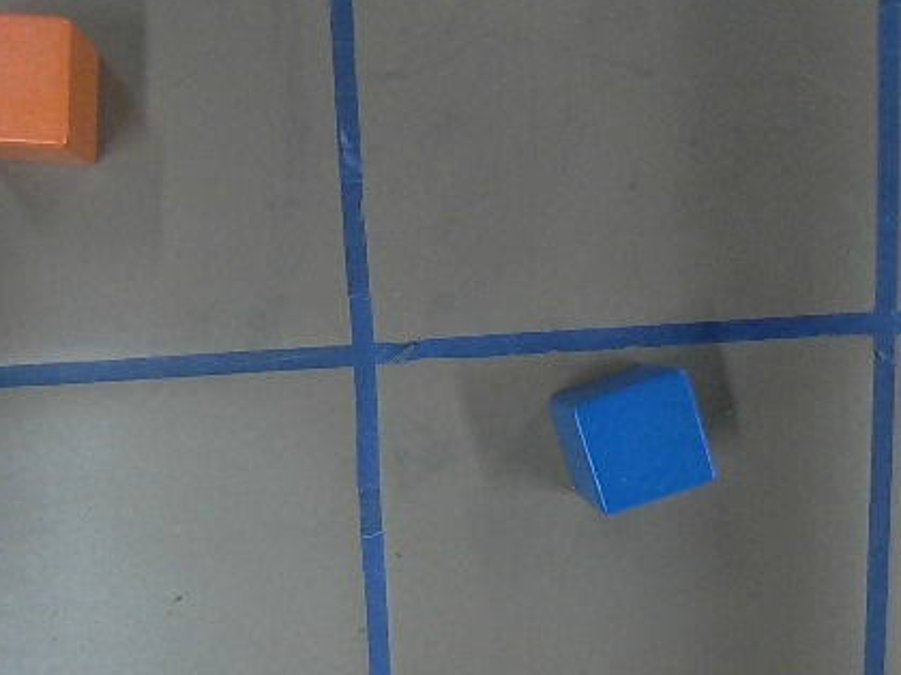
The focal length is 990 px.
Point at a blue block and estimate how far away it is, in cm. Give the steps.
Position in the image: (631, 433)
Endpoints: (567, 459), (700, 416)
Apparent size = √((700 − 567)² + (459 − 416)²) = 140 px
Physical size ≈ 5.7 cm
Depth = focal length × physical size / apparent size = 990 × 5.7 / 140 = 40.3 cm
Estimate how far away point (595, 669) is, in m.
0.479
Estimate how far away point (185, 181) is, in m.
0.442
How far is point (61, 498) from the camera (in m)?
0.464
